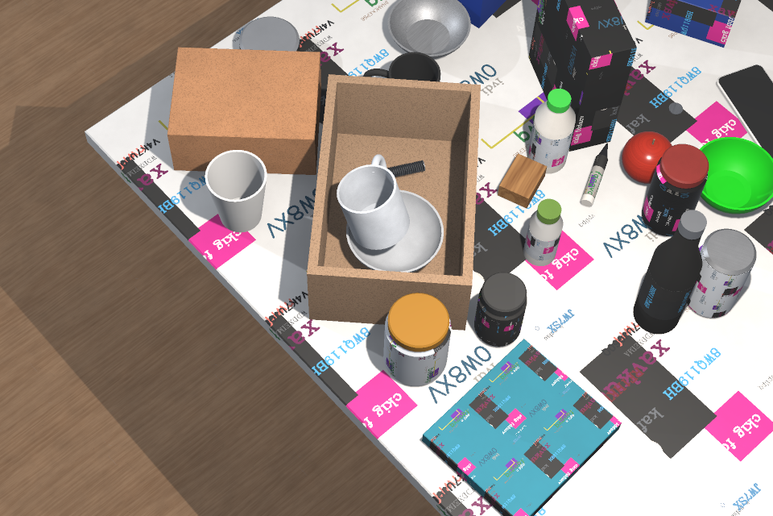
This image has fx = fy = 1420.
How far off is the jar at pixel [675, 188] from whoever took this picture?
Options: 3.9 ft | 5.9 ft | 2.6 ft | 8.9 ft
5.9 ft

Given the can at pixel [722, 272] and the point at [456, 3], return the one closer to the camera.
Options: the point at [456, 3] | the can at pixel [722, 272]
the can at pixel [722, 272]

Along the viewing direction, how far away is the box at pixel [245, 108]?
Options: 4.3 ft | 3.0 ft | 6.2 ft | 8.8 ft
6.2 ft

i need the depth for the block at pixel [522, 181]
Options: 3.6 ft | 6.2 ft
6.2 ft

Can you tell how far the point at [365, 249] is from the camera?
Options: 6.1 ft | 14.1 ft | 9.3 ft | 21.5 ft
6.1 ft

